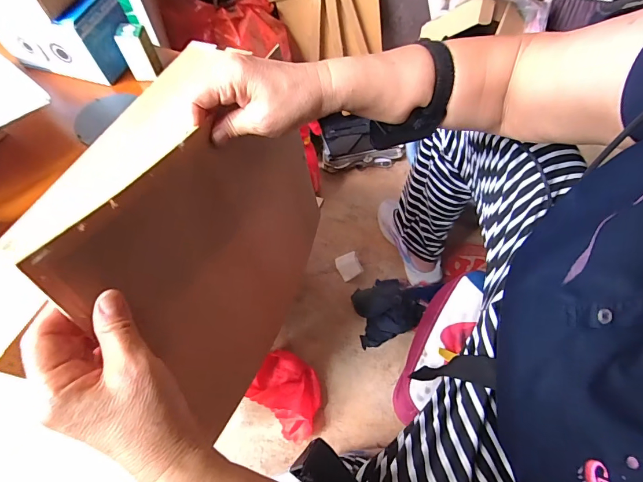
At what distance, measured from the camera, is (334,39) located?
3.316 feet

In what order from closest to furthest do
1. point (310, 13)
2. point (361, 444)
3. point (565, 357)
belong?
point (565, 357)
point (361, 444)
point (310, 13)

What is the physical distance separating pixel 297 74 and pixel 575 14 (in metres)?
1.012

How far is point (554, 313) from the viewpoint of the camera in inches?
10.14

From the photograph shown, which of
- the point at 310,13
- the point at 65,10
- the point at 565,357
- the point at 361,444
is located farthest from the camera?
the point at 310,13

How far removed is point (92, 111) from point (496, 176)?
513 mm

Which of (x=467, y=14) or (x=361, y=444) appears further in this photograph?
(x=467, y=14)

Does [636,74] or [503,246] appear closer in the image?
[636,74]

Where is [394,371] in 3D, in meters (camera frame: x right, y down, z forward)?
(0.158, 0.280, 0.779)

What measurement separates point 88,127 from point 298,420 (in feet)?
1.918

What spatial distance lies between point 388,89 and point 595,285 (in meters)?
0.227

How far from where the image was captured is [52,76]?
530 millimetres

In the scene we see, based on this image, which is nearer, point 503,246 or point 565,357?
point 565,357

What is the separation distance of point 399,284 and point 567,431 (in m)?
0.618

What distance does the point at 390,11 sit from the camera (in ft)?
3.410

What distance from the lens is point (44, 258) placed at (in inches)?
8.75

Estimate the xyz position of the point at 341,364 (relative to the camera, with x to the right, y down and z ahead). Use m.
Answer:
(0.046, 0.266, 0.791)

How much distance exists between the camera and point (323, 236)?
0.959 meters

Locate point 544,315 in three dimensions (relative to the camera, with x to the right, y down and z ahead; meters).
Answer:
(0.167, 0.056, 0.267)

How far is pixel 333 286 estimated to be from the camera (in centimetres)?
89.3

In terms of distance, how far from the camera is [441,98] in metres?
0.351

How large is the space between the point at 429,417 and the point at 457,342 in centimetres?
18.9

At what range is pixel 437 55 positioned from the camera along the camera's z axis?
344 millimetres
